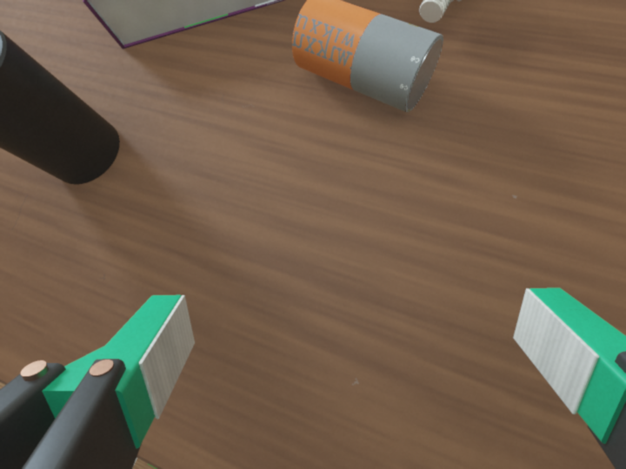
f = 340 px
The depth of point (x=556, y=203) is 14.2 cm.
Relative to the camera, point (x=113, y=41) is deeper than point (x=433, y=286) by 7.3 cm.
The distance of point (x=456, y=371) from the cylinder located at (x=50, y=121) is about 19.6 cm.
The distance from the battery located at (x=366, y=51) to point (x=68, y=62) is 19.2 cm.
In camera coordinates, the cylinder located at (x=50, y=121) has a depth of 14.7 cm.
